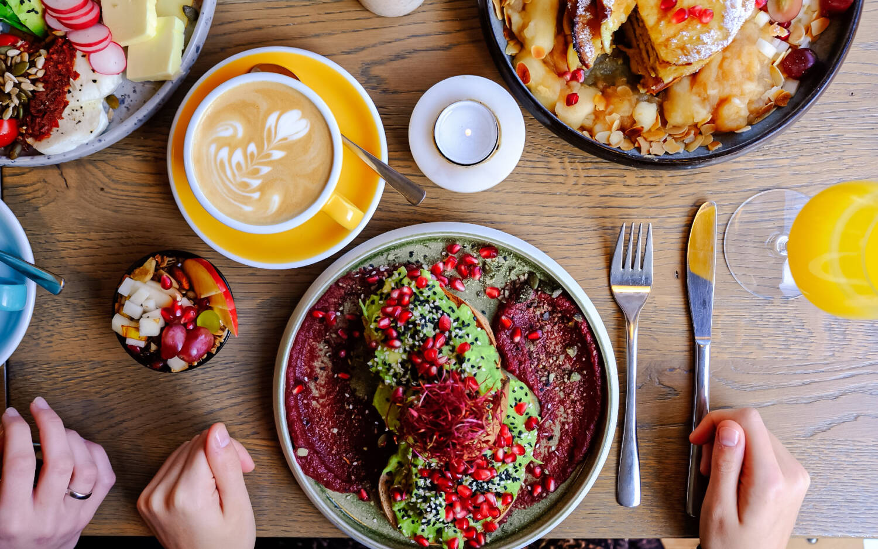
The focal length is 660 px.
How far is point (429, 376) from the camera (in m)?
0.439
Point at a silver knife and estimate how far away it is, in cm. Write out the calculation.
Pixel: (702, 334)
Edge pixels: (696, 515), (707, 202)
Size in pixels = sqrt((707 - 696)^2 + (515 - 202)^2) = 313 px
True size: about 22.9 cm
Depth = focal length * true size / size in pixels = 660 * 22.9 / 313 = 48.3 cm
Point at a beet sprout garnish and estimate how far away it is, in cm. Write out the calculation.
Pixel: (449, 420)
Edge pixels: (400, 420), (498, 418)
Size in pixels = sqrt((498 - 400)^2 + (420 - 418)^2) = 98 px
True size: about 6.6 cm
Depth = focal length * true size / size in pixels = 660 * 6.6 / 98 = 44.4 cm
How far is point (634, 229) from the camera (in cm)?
48.5
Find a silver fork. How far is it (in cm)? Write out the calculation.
Pixel: (630, 302)
Edge pixels: (628, 505), (633, 223)
Size in pixels = sqrt((633 - 628)^2 + (505 - 223)^2) = 282 px
True size: about 20.6 cm
Depth = focal length * true size / size in pixels = 660 * 20.6 / 282 = 48.2 cm
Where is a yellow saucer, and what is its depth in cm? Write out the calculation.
Pixel: (349, 182)
Edge pixels: (243, 263), (331, 61)
Size in pixels = sqrt((331 - 243)^2 + (263 - 61)^2) = 220 px
True size: about 15.1 cm
Depth = focal length * true size / size in pixels = 660 * 15.1 / 220 = 45.3 cm
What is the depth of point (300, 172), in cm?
42.7
